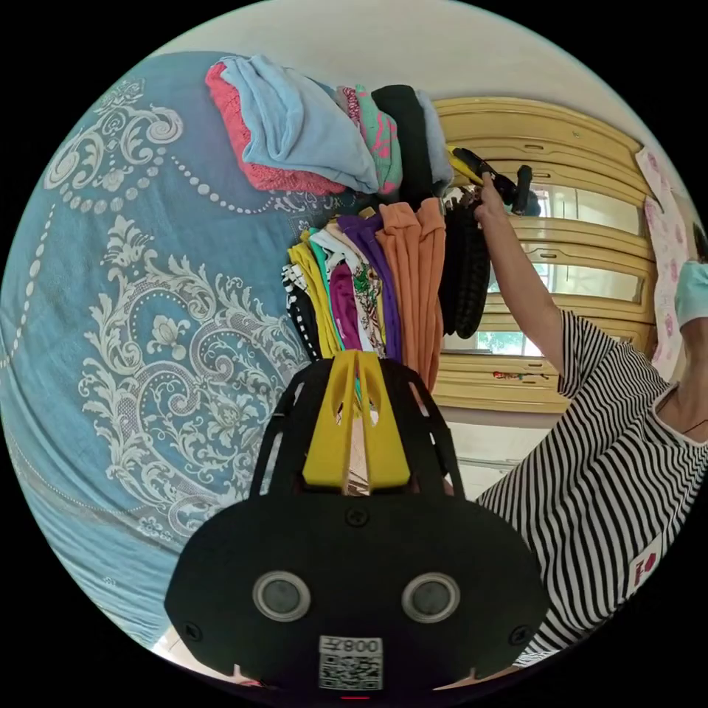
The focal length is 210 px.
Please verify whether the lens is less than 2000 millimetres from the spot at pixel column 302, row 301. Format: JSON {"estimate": true}
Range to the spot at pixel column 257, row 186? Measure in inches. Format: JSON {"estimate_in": 18.2}
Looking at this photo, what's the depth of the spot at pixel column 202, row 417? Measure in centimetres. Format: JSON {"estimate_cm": 46.3}
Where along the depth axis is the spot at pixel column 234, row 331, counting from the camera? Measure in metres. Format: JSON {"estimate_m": 0.536}
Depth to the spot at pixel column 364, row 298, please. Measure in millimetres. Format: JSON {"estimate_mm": 601}
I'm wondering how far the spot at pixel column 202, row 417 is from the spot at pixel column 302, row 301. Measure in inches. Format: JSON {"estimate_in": 18.8}
